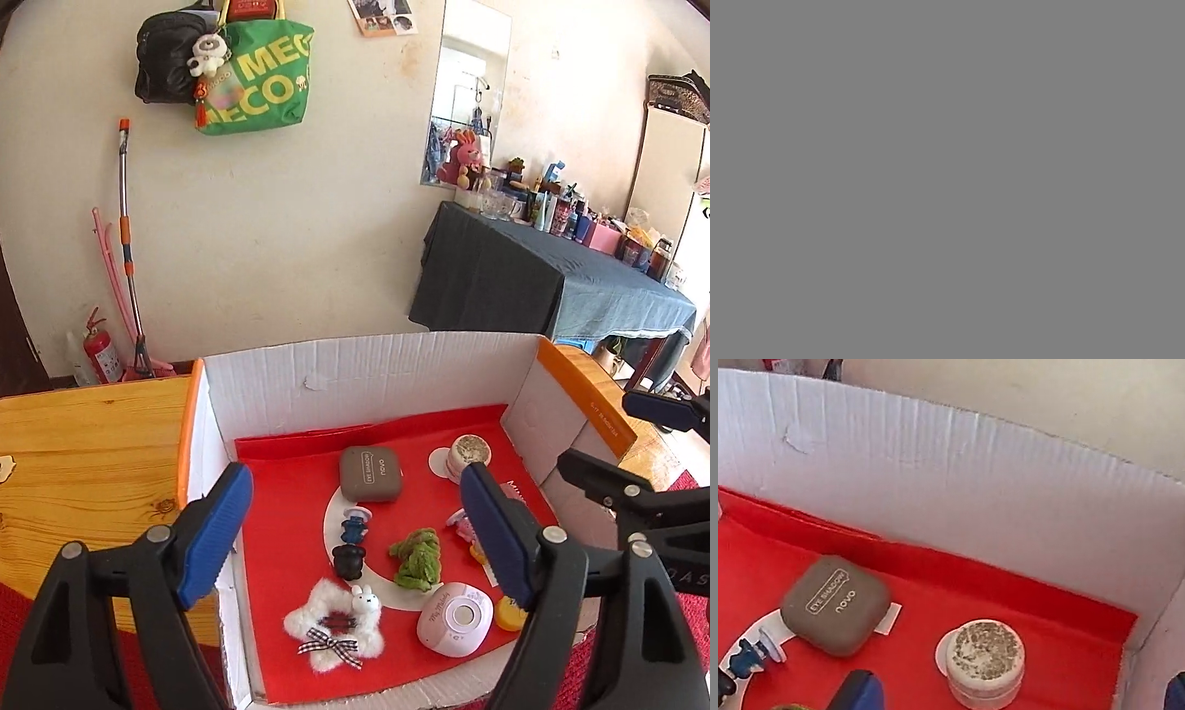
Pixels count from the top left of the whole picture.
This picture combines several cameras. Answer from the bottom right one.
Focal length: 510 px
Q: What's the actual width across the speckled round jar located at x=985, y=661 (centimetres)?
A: I'd say 3.7 centimetres.
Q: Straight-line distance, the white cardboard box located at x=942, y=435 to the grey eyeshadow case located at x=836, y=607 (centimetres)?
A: Roughly 9.7 centimetres.
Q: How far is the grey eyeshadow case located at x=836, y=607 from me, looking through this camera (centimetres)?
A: I'd estimate 23.0 centimetres.
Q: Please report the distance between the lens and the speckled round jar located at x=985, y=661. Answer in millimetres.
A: Looks like 209 millimetres.
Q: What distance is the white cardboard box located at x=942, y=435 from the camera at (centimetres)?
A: Depth: 20.9 centimetres.
